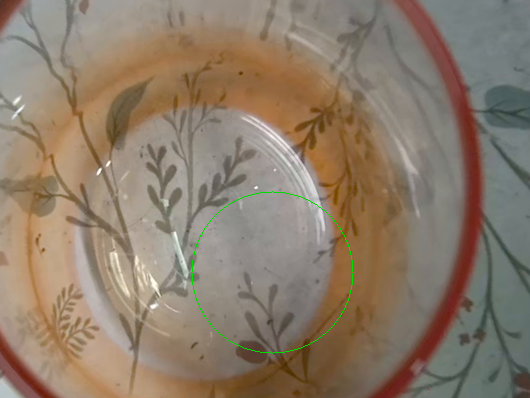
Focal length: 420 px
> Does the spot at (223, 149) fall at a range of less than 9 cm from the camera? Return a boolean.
False
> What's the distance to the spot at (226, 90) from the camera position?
Around 14.9 cm.
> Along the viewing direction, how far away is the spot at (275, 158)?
Around 14.9 cm.
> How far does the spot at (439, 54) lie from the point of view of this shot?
Around 15.7 cm.
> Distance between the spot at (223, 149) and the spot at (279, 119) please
Around 2.2 cm.
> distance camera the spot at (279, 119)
Around 15.0 cm.
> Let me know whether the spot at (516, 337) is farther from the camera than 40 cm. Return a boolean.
False
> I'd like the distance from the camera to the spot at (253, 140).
Around 14.9 cm.
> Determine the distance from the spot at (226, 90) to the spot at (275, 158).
Around 2.8 cm.
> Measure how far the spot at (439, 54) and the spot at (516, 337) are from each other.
Around 9.1 cm.
